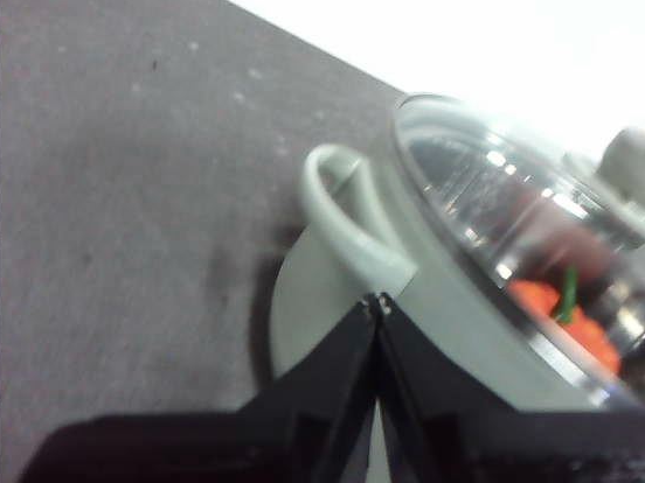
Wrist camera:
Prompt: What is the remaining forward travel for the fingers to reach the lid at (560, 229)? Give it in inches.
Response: 7.1 inches.

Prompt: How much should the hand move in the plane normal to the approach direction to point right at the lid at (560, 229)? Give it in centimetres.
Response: 11.2 centimetres right, then 5.5 centimetres down.

